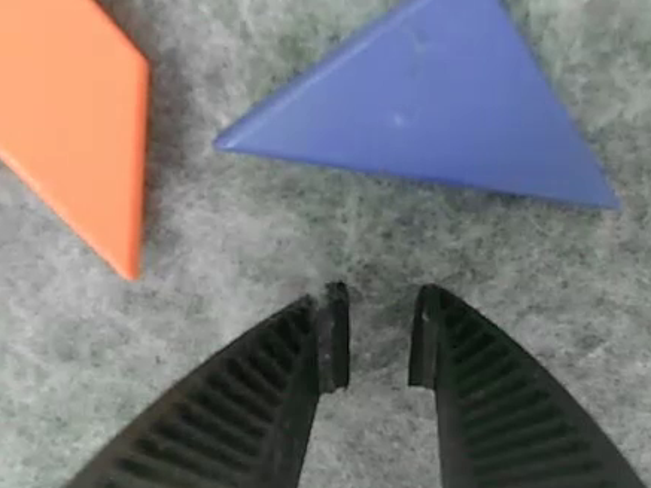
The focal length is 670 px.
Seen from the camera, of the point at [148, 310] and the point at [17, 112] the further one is the point at [148, 310].
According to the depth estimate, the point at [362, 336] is 127 millimeters from the camera.
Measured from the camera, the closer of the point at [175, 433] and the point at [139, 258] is the point at [175, 433].
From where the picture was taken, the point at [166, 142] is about 114 millimeters away.
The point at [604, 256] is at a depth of 122 millimeters.
